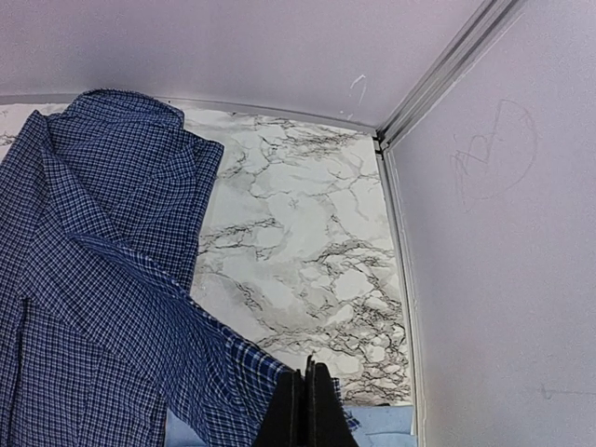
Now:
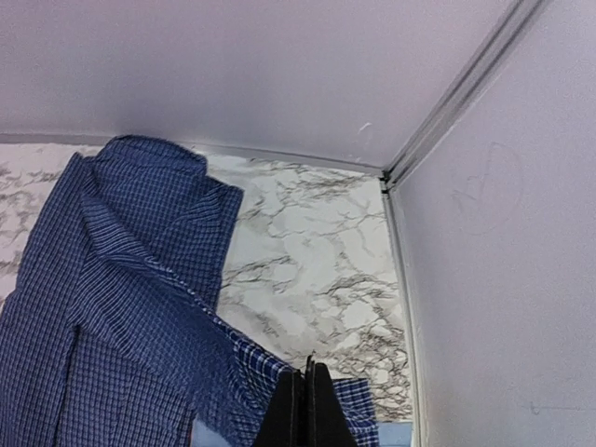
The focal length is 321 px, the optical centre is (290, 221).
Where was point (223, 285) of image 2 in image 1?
[200, 251]
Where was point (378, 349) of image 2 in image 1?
[373, 324]
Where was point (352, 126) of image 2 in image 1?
[344, 78]
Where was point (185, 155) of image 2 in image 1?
[160, 109]
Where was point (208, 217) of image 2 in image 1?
[182, 175]
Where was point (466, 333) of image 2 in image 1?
[469, 307]
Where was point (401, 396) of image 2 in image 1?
[399, 375]
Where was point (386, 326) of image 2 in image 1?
[382, 298]
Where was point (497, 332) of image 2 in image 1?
[506, 307]
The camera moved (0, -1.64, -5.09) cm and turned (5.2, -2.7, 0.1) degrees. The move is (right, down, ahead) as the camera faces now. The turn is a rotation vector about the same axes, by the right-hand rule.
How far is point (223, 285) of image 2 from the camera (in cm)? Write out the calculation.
Same point in image 1: (200, 251)
Lens distortion: small
Corrected for the turn = (200, 251) rotated by (-5.2, 2.7, -0.1) degrees = (215, 280)
Disparity in x = 215 - 223 = -8 px, too small to triangulate
Depth ~ 42.1 cm
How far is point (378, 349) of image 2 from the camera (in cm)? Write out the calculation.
Same point in image 1: (373, 324)
Lens distortion: too large to triangulate
Depth ~ 42.9 cm
